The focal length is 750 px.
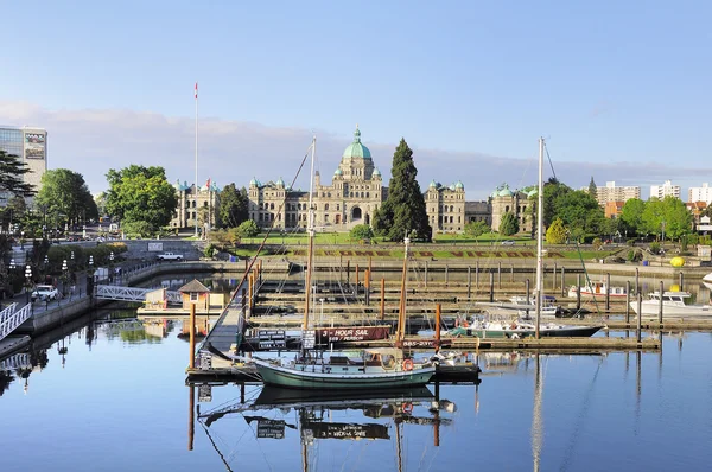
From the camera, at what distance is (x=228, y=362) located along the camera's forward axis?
37.3 metres

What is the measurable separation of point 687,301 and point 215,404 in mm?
54095

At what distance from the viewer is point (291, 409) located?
3334cm

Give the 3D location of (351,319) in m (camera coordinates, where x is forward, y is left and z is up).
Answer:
(54.19, 0.30, -6.03)

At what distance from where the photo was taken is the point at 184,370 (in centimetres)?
3941

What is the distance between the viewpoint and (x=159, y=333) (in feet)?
165

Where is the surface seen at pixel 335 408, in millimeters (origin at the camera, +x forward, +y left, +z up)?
(33656, 930, -7736)

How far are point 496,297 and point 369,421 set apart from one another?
129ft

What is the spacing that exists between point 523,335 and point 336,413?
61.3 ft

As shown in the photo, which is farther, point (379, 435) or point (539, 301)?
point (539, 301)

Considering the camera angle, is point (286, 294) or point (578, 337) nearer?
point (578, 337)

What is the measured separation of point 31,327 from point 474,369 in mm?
27243

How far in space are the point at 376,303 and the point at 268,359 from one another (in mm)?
29235

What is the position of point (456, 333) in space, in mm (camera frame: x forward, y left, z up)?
(48094, -6420, -6268)

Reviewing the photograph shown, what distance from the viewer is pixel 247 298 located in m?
59.8

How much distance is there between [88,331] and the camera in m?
51.4

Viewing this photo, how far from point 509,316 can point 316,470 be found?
2763cm

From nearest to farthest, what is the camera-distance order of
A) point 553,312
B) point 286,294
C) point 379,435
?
point 379,435 → point 553,312 → point 286,294

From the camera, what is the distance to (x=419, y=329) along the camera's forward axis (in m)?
53.7

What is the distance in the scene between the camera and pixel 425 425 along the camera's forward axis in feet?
103

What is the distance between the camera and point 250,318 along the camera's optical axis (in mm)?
52938

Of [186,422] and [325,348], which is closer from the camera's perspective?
[186,422]

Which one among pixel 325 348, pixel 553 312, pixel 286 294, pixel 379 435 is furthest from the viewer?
pixel 286 294
